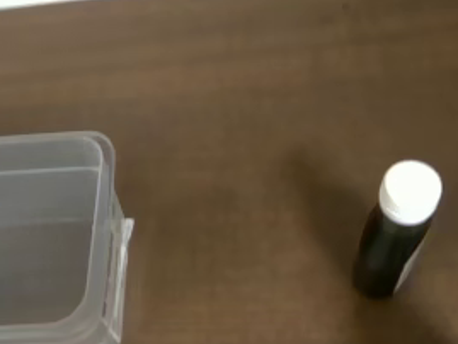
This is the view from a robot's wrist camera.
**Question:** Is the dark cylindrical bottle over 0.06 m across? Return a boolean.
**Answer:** False

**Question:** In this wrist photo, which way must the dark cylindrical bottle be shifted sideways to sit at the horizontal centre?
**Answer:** left

